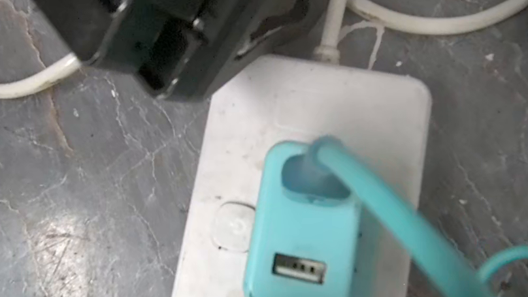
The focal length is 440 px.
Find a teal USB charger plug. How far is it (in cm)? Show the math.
Location: (304, 237)
Opposite edges: (254, 225), (358, 242)
Size in pixels = sqrt((358 - 254)**2 + (242 - 225)**2) = 105 px
Actual size ~ 2.9 cm
Depth = focal length * actual size / size in pixels = 440 * 2.9 / 105 = 12.2 cm
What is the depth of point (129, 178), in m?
0.190
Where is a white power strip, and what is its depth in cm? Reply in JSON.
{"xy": [287, 99], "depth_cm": 15.7}
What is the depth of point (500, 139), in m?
0.179
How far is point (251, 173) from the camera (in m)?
0.155
